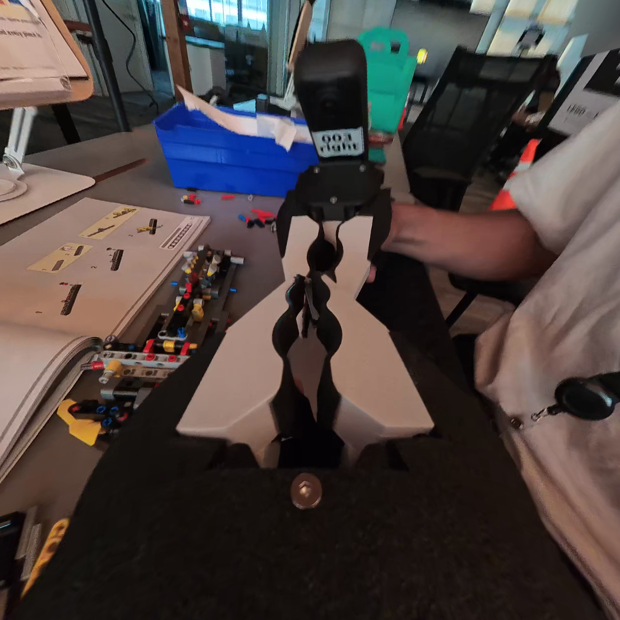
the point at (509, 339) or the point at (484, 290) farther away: The point at (484, 290)
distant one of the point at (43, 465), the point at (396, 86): The point at (396, 86)
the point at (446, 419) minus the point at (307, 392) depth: -0.16 meters
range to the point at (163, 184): 0.48 meters
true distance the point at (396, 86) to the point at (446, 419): 1.44 meters
